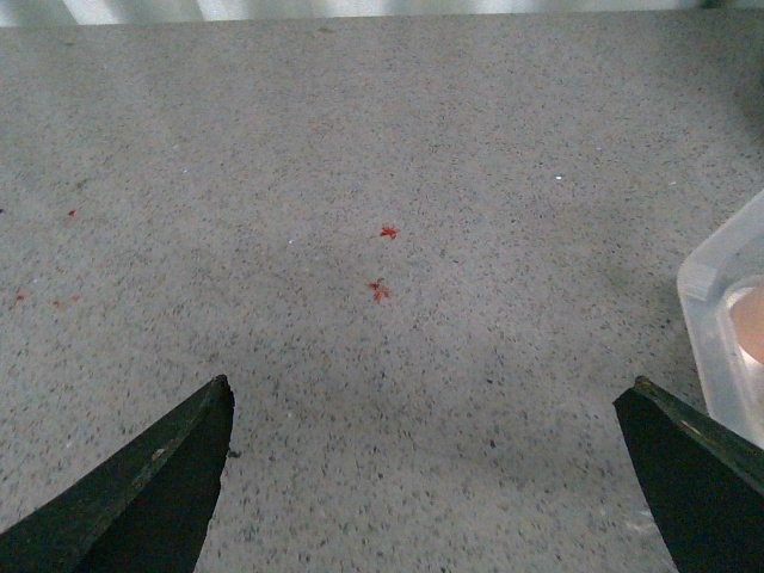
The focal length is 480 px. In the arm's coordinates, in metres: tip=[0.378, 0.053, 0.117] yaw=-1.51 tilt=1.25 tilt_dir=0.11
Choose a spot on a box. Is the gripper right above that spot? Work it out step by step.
Box: pixel (728, 324)
Spot straight below the gripper: (440, 557)
Error right in the image ≈ 0.141 m
Error up in the image ≈ 0.084 m
Image right, in the arm's axes = (cos(yaw), sin(yaw)) = (cos(-1.51), sin(-1.51)) = (0.061, -0.998)
Image up, in the arm's axes = (-sin(yaw), cos(yaw)) = (0.998, 0.061)
Move = error right × image right + error up × image up = 0.141 × (0.061, -0.998) + 0.084 × (0.998, 0.061) = (0.092, -0.136) m
Target = tip + move = (0.378, 0.053) + (0.092, -0.136) = (0.470, -0.083) m
Distance to move = √(0.092² + (-0.136)²) = 0.164 m
Lined up (within 0.02 m)? 0.164 ≥ 0.02, so no
